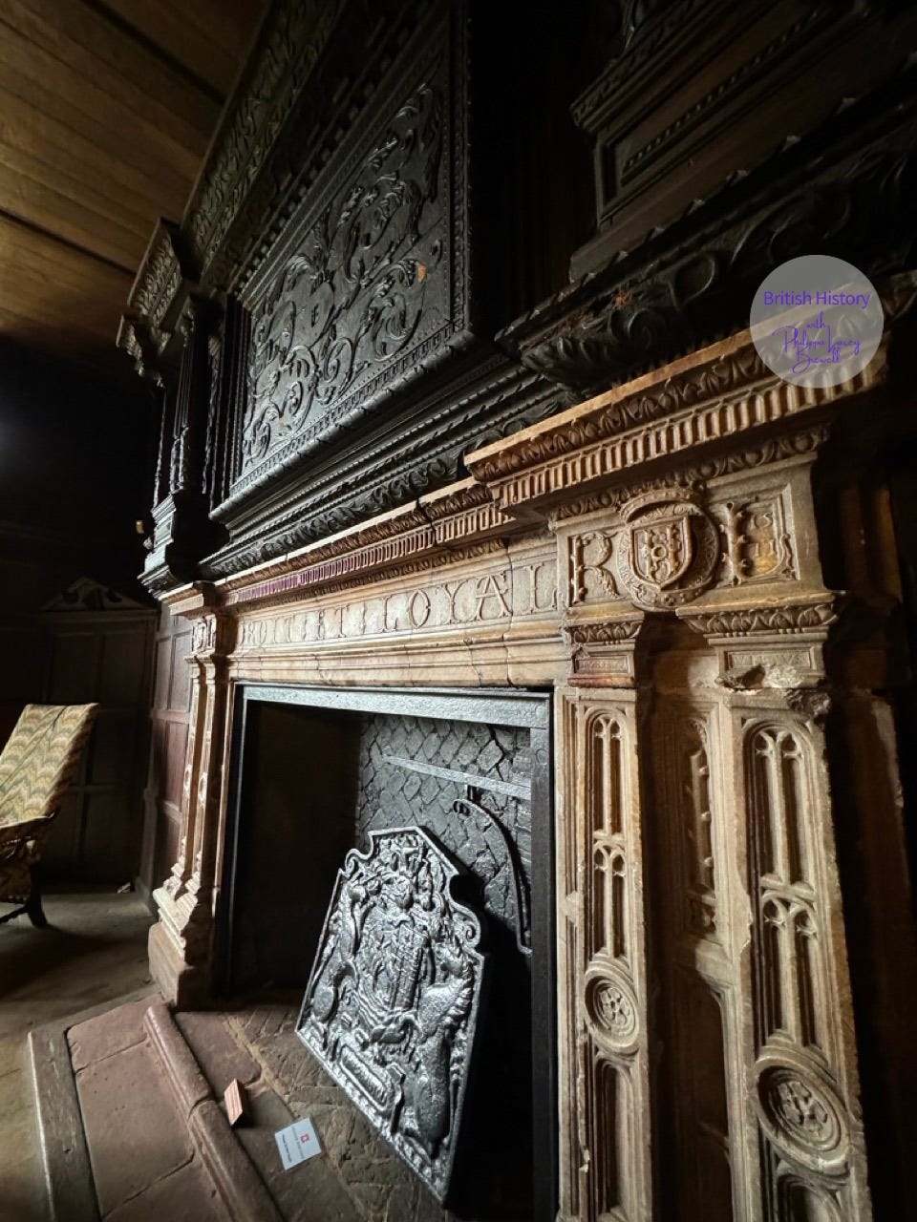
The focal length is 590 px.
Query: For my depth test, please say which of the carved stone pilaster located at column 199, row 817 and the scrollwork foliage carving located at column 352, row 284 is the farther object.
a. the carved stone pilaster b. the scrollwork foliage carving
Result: a. the carved stone pilaster
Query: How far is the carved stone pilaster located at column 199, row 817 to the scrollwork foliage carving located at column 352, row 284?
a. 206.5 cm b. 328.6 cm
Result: a. 206.5 cm
